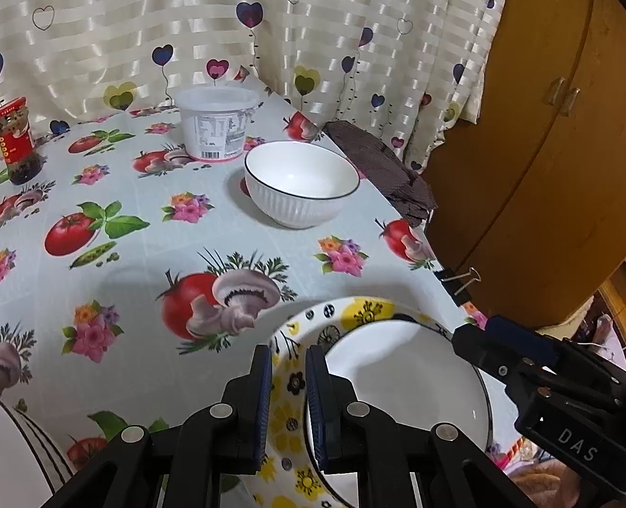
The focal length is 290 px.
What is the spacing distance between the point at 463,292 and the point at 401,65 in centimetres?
70.4

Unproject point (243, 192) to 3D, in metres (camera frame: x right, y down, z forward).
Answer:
(-0.082, -0.075, 0.341)

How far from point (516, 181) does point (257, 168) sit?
81.6 centimetres

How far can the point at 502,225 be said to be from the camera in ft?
2.613

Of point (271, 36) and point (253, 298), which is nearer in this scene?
point (253, 298)

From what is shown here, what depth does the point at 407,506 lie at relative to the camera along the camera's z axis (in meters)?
0.040

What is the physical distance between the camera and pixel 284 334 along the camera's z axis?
17.3cm

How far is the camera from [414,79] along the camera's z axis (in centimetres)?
70.1

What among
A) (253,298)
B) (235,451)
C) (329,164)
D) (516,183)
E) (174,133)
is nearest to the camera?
(235,451)

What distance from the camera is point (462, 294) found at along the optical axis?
30.9cm

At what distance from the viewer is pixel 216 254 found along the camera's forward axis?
265 mm

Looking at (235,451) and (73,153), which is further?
(73,153)

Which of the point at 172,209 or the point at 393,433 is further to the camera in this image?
the point at 172,209

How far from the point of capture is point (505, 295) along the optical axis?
834mm

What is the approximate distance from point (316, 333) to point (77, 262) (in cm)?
24.0

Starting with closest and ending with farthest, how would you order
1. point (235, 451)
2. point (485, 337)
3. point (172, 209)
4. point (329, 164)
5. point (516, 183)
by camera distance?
point (235, 451), point (485, 337), point (172, 209), point (329, 164), point (516, 183)

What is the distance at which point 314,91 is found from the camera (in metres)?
0.635

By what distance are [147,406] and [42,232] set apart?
0.820 feet

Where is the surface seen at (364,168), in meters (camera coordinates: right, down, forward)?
(0.131, -0.214, 0.699)

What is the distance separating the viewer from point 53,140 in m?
0.367

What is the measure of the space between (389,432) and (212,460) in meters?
0.047

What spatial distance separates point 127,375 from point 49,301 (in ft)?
0.383

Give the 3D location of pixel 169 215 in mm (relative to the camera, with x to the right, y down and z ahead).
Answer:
(-154, -44, 287)
